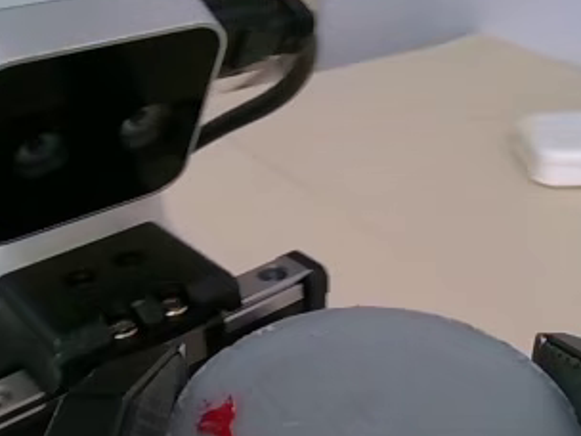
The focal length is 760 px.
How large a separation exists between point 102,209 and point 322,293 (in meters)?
0.047

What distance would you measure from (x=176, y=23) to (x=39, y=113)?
24 mm

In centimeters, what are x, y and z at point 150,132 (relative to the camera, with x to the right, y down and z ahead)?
(-2.4, -1.4, 13.0)

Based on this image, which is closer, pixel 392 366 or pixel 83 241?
pixel 392 366

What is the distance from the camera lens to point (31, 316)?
0.132 metres

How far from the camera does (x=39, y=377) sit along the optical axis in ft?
0.423

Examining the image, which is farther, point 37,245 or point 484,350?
point 37,245

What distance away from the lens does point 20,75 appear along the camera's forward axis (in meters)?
0.105

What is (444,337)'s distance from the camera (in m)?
0.095

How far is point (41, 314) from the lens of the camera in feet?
0.433

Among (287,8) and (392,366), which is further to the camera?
(287,8)

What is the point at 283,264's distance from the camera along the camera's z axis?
0.155 meters

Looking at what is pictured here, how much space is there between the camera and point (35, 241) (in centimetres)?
14.0

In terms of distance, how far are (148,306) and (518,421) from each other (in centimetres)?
7.4

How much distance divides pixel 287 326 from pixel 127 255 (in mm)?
56

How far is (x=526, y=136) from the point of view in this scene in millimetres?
586

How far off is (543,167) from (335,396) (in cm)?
51.0

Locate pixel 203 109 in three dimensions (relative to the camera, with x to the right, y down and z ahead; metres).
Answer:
(-0.015, -0.018, 0.133)

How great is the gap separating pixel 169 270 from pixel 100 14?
1.97 inches

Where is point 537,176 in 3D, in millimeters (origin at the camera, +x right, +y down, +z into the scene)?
(183, -30, 566)

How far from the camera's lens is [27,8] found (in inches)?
4.30
